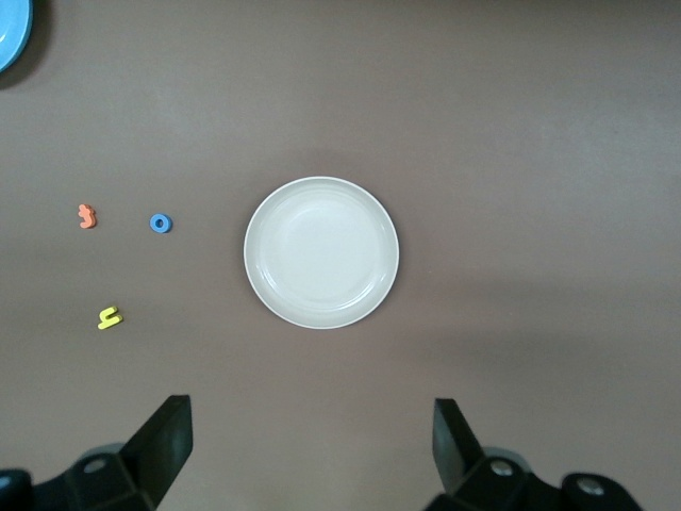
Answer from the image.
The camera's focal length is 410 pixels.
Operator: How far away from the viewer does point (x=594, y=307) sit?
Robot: 552 mm
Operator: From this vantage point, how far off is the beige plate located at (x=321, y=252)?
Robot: 547 mm
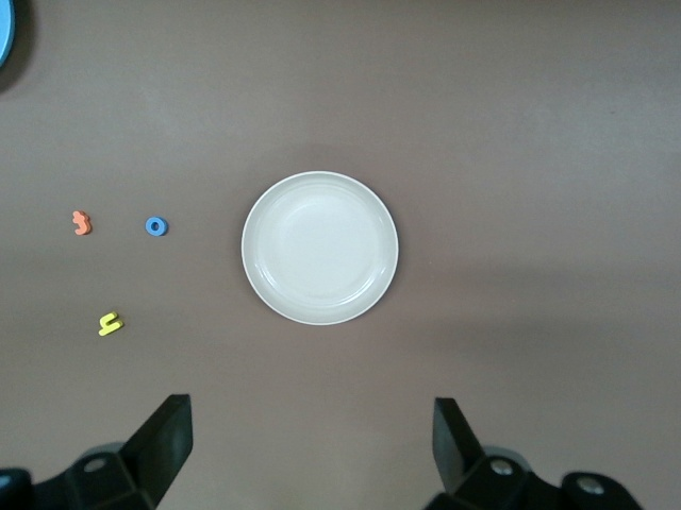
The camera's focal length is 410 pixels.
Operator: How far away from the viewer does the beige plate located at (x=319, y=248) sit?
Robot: 542 mm
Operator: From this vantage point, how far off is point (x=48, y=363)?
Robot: 586 mm
